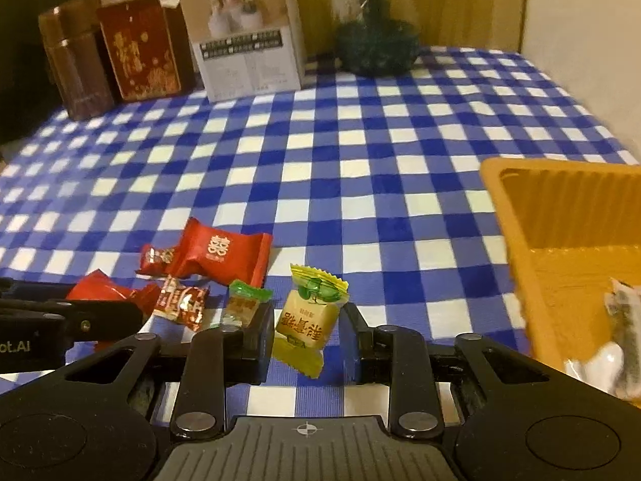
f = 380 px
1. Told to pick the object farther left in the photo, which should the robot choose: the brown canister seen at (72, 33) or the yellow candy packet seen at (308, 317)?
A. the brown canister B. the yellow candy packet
A
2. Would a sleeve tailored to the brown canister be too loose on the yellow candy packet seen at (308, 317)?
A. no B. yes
B
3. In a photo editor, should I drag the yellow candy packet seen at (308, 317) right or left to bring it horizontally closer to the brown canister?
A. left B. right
A
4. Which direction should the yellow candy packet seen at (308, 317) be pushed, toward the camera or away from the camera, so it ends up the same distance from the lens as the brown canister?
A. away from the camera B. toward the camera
A
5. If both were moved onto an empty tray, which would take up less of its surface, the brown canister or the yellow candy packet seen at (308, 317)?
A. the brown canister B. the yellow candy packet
B
